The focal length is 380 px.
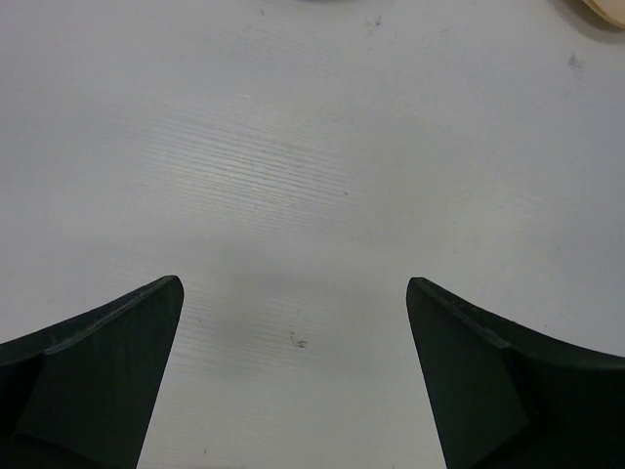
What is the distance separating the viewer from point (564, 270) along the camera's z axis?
35.2 cm

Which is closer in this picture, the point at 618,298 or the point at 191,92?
the point at 191,92

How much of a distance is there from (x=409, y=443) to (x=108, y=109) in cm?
36.8

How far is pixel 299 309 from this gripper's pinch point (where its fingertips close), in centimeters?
16.7

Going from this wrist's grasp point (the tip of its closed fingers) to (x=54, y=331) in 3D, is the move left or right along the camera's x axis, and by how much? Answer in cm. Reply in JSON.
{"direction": "left", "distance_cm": 5.5}

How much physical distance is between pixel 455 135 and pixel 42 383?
1.092 feet

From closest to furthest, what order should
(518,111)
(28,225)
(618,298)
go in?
(28,225) < (518,111) < (618,298)

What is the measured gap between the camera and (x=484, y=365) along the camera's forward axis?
8.6 cm

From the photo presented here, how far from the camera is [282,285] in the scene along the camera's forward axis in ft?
1.013

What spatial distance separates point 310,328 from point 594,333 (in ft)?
0.907

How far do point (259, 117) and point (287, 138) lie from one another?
0.027m

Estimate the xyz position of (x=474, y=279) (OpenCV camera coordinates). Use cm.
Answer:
(14.7, 3.5, 33.7)

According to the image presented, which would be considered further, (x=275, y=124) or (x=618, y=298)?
(x=618, y=298)

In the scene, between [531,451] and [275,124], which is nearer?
[531,451]

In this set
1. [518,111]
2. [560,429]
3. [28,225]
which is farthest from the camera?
[518,111]

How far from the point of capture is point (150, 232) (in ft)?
0.951

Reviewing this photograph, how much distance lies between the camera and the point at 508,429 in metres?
0.076

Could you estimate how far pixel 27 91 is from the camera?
0.272 metres

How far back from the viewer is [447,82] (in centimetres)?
32.4

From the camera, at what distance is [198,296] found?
298mm

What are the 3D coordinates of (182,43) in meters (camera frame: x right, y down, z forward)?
(-0.096, -0.149, 0.286)

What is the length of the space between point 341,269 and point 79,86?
0.241 m

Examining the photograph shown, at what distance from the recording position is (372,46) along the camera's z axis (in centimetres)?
31.2

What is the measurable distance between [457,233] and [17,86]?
0.360 meters

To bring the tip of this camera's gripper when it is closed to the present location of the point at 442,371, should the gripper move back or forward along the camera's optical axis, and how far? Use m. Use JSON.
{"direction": "back", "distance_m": 0.038}

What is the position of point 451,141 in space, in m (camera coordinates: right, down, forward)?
(0.123, -0.086, 0.327)

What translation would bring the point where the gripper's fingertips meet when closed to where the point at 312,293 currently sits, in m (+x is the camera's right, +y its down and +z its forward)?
(0.008, 0.026, 0.164)
